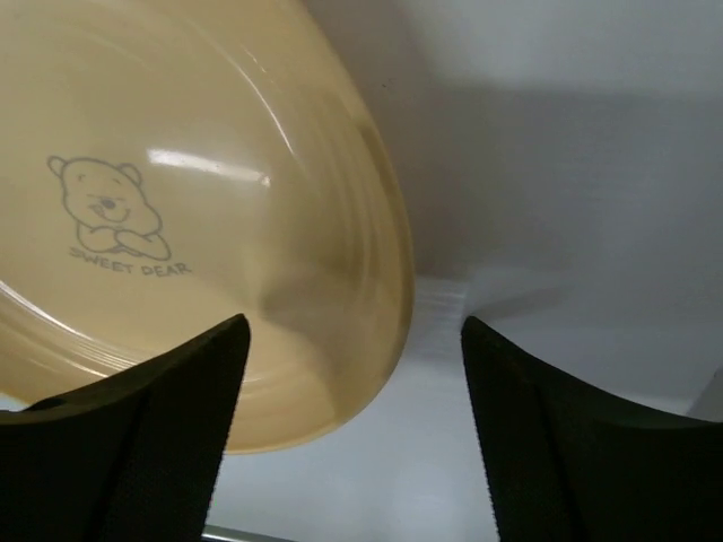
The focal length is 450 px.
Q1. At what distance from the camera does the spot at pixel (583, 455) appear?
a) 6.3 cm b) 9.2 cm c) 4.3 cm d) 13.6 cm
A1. a

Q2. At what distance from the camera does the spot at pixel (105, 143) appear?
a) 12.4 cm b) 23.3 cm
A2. a

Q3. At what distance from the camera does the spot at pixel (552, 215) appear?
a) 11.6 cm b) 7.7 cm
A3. a

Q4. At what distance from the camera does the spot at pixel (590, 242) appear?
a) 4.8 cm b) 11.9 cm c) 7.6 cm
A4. b

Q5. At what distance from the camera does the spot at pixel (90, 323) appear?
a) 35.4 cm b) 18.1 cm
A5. b

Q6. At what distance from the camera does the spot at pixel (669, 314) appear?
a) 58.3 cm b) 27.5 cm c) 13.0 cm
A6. c

